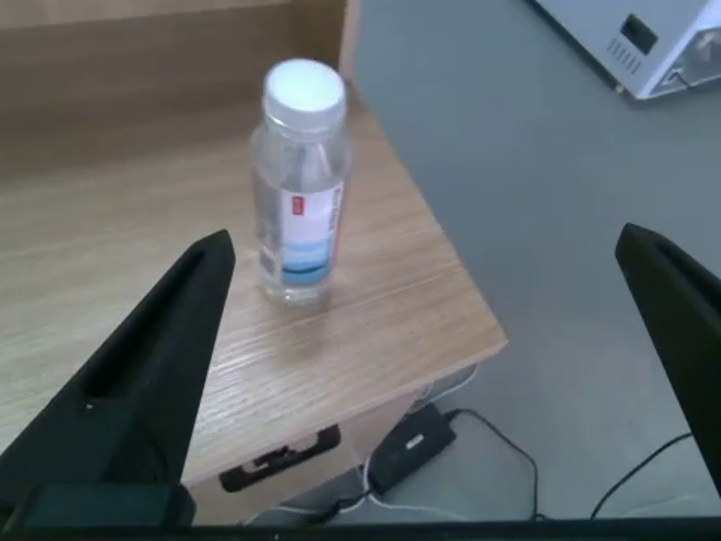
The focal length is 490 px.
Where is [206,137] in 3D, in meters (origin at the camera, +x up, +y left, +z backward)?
(0.122, 0.140, -0.455)

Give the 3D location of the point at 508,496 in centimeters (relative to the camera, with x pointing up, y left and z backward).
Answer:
(-50.3, -32.9, -107.5)

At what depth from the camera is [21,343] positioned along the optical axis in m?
0.342

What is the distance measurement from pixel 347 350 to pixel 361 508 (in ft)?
2.500

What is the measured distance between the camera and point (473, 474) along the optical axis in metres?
1.085

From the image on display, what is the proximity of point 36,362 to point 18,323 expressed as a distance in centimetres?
3.3

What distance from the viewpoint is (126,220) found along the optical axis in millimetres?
401

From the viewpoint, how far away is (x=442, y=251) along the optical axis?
0.442 m

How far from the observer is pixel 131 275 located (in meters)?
0.379

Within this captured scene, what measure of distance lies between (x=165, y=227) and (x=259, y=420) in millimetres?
174

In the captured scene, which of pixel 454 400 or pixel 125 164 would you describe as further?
pixel 454 400

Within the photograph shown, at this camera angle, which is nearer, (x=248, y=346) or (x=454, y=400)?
(x=248, y=346)

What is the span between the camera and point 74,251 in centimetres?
38.0

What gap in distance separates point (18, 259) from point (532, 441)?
111.4 cm

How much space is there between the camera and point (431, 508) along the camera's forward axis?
1035 millimetres

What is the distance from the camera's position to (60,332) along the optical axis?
1.147 feet

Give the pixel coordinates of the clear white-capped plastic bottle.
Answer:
(299,190)

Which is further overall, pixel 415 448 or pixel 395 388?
pixel 415 448
